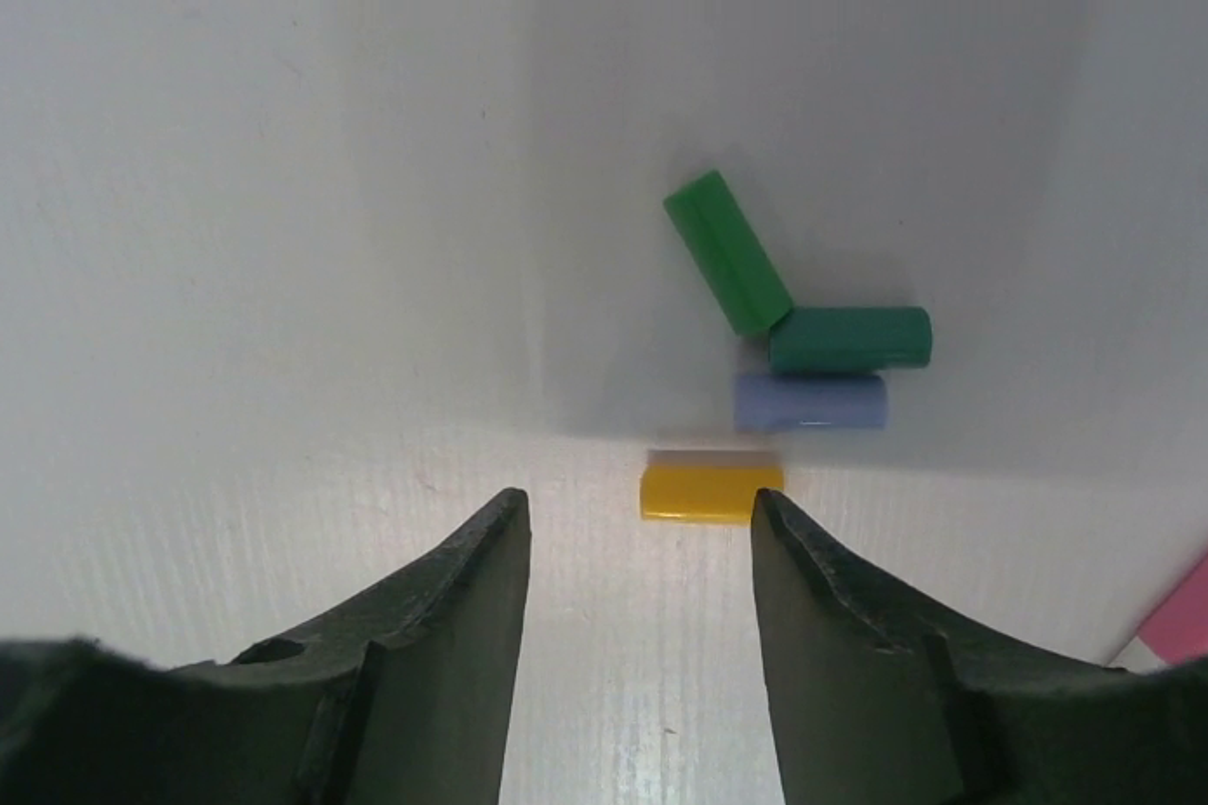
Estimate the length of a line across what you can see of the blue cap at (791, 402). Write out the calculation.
Physical size ≈ 2.9 cm
Edges: (736, 402), (887, 402)
Apparent size = 887 − 736 = 151 px
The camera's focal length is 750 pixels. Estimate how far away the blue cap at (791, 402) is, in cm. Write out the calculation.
Distance = focal length × physical size / apparent size = 750 × 2.9 / 151 = 14.4 cm
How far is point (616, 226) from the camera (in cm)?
14.8
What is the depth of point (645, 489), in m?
0.163
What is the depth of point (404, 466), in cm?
17.4
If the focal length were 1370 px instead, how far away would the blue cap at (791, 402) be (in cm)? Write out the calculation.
Distance = focal length × physical size / apparent size = 1370 × 2.9 / 151 = 26.3 cm
